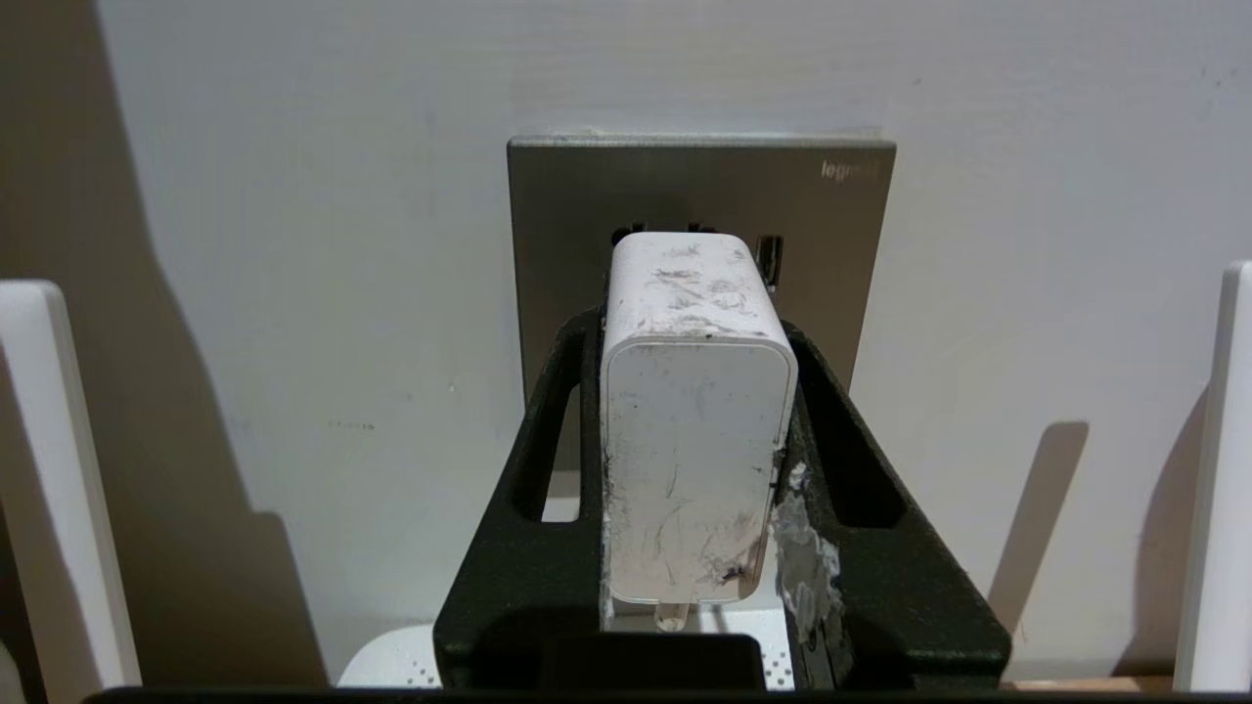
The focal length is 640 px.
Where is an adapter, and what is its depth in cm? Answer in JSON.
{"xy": [696, 440], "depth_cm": 9.9}
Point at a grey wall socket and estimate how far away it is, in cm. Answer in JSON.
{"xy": [842, 253], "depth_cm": 15.8}
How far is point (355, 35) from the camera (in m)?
0.144
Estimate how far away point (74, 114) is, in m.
0.152
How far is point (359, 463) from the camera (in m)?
0.196
